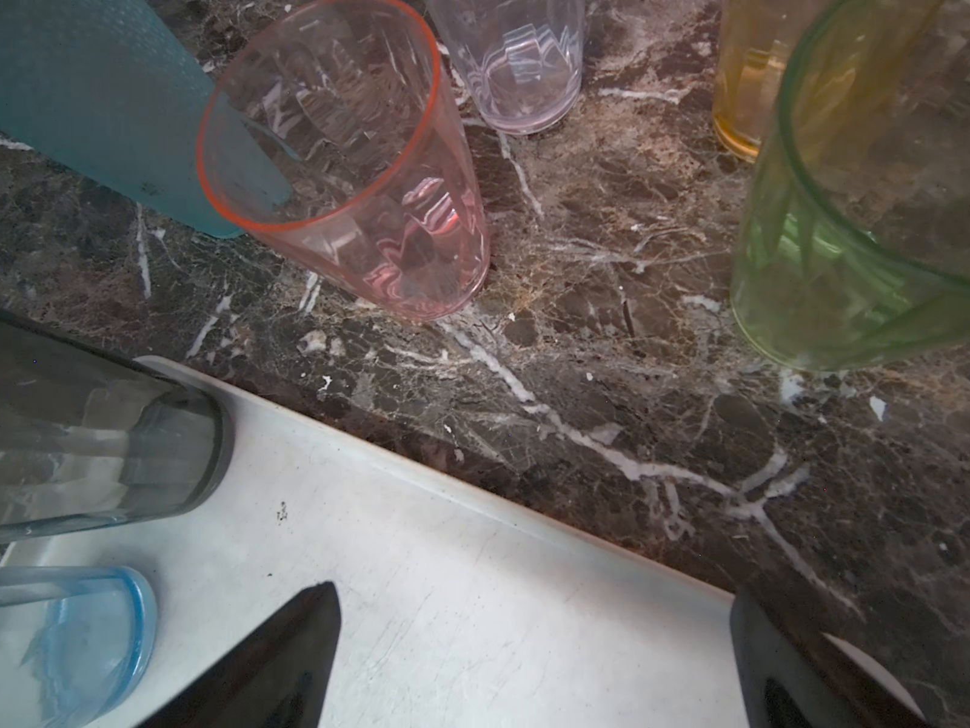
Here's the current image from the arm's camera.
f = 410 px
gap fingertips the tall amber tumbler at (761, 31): 193 millimeters
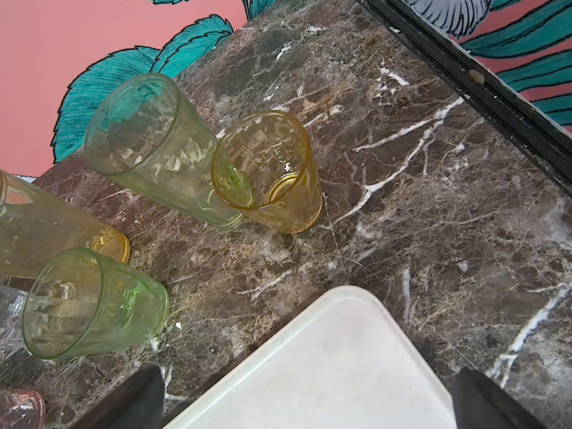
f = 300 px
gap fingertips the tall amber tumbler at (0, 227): 281 millimeters
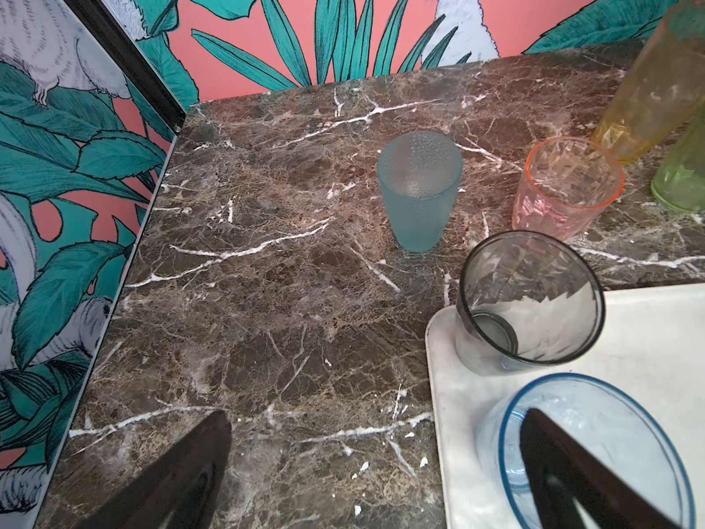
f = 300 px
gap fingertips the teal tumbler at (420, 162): 233 millimeters
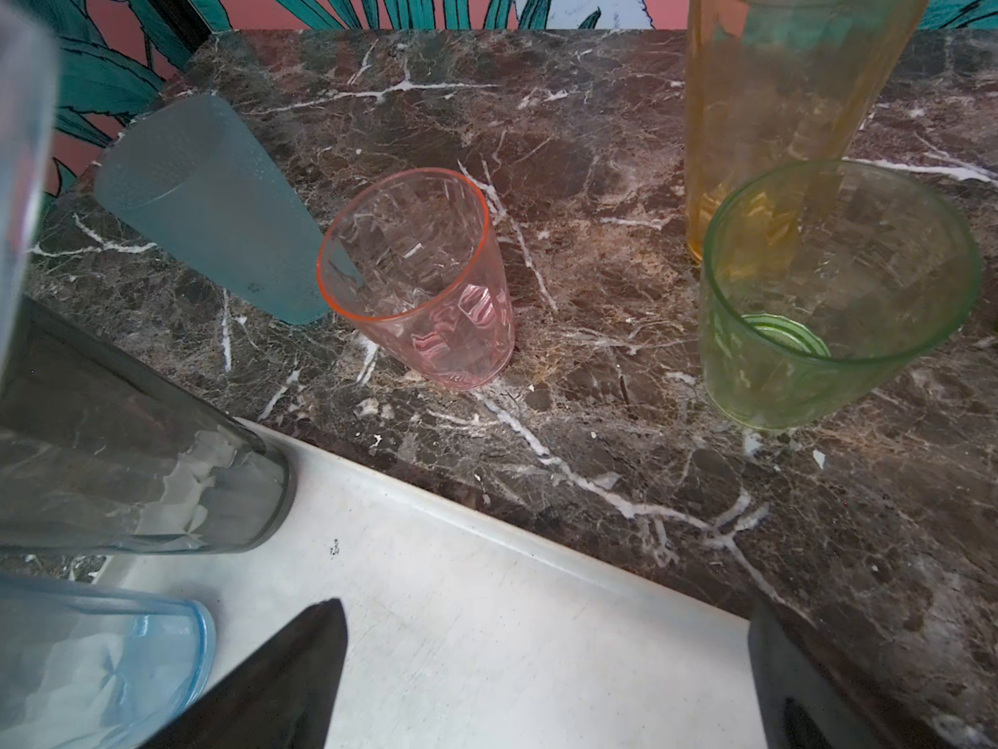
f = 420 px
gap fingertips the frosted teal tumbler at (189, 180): 247 millimeters
